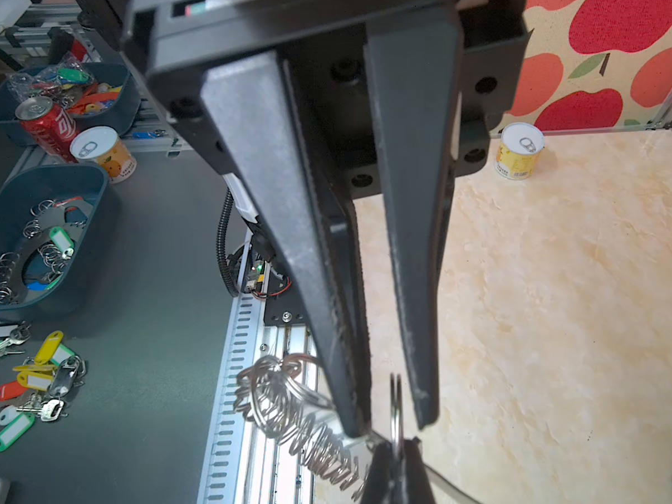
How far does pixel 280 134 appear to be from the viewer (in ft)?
0.272

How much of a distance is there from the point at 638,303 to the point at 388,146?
621 mm

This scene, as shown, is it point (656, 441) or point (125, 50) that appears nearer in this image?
point (125, 50)

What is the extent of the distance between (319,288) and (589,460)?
0.515 meters

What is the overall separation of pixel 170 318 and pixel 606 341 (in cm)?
63.7

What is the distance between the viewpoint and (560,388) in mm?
461

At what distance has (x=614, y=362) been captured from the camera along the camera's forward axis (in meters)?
0.464

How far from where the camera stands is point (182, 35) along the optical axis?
0.307 ft

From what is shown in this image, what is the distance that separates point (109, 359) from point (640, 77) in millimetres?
1021

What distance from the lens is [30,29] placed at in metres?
1.053

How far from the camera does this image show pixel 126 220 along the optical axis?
0.713 metres

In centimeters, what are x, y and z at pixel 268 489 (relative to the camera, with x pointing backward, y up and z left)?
(-46.4, -26.4, 7.4)

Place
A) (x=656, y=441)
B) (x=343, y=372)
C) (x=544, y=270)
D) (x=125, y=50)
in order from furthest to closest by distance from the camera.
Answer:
(x=544, y=270) → (x=656, y=441) → (x=125, y=50) → (x=343, y=372)

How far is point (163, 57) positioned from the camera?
0.304 ft

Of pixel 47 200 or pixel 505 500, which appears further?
pixel 47 200

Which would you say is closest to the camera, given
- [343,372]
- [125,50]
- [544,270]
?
[343,372]

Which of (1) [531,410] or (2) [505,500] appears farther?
(1) [531,410]

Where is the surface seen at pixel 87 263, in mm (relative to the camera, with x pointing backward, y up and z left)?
(-628, -16, 363)

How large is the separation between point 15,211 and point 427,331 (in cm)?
83.5

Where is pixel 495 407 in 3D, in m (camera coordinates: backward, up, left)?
(-0.464, -0.191, -0.211)

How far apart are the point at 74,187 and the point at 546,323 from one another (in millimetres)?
811

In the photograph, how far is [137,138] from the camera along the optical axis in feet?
2.708

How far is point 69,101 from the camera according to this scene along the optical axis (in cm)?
83.7
